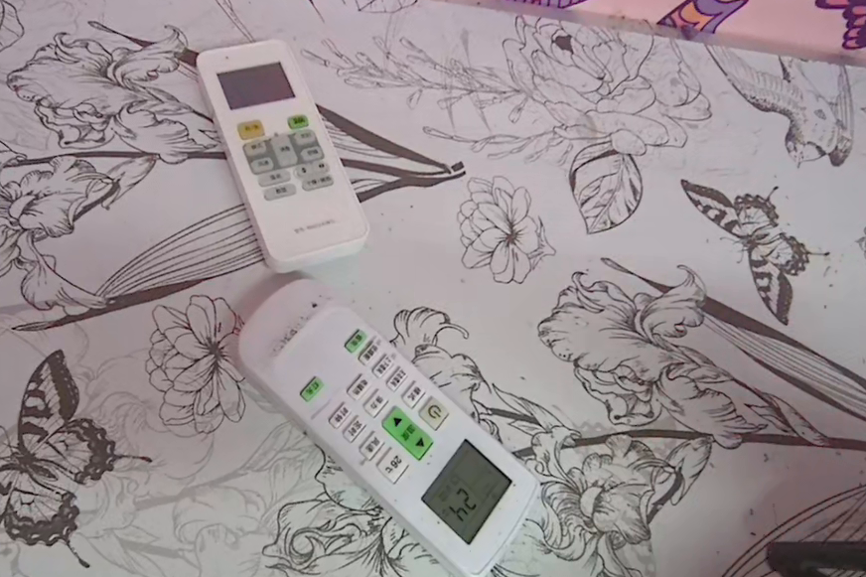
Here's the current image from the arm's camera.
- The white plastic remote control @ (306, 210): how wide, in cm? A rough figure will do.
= 5
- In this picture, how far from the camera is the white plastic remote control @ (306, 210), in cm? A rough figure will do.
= 34
